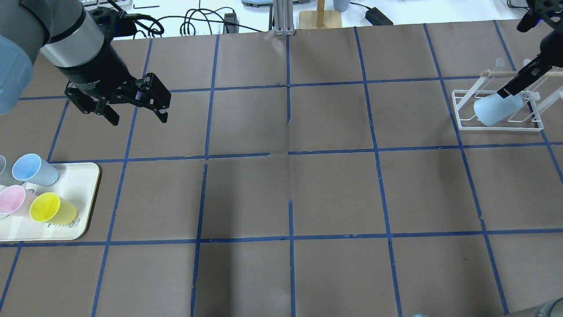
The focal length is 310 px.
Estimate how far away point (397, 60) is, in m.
1.00
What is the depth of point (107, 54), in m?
0.41
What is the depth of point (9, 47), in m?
0.27
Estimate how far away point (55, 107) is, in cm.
99.7
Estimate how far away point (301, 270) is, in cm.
74.9
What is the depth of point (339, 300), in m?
0.72
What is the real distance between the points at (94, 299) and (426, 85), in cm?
108.7
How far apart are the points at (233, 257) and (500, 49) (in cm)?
103.8
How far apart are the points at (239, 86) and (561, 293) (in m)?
0.99
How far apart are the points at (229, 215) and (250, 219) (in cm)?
6.0
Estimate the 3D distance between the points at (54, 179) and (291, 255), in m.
0.71
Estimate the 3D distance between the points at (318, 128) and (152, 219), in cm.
52.6
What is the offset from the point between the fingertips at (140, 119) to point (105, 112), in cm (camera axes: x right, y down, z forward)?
-4.6, -0.8, -3.1
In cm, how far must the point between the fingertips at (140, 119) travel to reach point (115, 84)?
12.6
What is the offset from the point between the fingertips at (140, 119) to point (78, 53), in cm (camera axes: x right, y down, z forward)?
0.6, -5.9, -18.0
